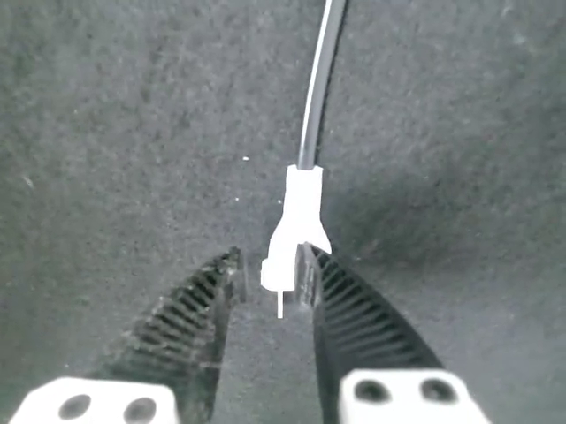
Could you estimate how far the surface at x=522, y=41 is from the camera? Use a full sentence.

Relative to the camera, the surface at x=522, y=41 sits at a depth of 9.5 centimeters.

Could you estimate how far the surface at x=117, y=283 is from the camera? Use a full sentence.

Relative to the camera, the surface at x=117, y=283 sits at a depth of 13.9 centimeters.

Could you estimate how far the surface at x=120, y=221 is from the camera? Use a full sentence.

Relative to the camera, the surface at x=120, y=221 sits at a depth of 12.5 centimeters.

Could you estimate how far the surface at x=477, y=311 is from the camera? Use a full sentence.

Relative to the camera, the surface at x=477, y=311 sits at a depth of 13.9 centimeters.

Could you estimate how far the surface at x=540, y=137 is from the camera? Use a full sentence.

Relative to the camera, the surface at x=540, y=137 sits at a depth of 10.6 centimeters.

